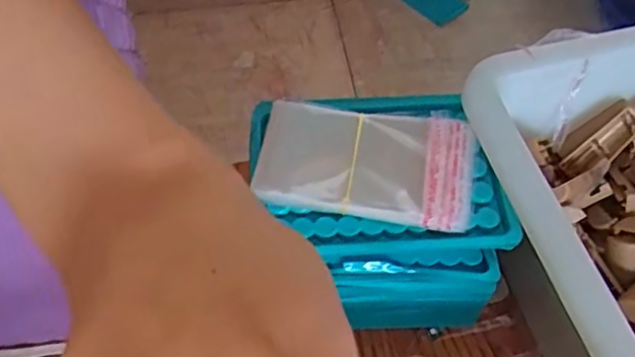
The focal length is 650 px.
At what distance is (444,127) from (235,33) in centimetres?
100.6

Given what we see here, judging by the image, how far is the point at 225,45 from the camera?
50.40 inches

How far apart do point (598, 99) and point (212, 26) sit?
102.4 centimetres

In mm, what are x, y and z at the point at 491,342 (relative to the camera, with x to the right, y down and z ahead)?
(103, 97, 385)

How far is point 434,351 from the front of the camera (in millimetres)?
384

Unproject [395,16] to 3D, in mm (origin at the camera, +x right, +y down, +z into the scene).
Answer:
(154, -320, 1285)

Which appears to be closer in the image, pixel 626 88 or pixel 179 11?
pixel 626 88

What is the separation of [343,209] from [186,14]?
1.09 meters

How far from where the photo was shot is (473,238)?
0.31 meters

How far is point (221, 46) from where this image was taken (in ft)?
4.18

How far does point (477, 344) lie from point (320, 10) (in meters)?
0.99

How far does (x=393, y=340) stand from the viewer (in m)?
0.38

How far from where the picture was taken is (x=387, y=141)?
333 millimetres

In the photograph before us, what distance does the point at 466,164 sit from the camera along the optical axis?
1.068 feet

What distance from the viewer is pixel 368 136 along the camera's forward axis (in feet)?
1.10

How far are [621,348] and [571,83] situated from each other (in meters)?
0.15

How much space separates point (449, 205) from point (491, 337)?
4.61 inches

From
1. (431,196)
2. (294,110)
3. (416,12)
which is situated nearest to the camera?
(431,196)

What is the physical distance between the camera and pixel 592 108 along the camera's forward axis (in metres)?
0.38

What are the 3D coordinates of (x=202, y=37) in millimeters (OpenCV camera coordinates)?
(-228, -280, 1283)

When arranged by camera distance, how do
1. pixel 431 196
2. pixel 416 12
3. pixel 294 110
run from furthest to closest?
pixel 416 12
pixel 294 110
pixel 431 196

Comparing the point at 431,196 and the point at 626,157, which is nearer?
the point at 431,196
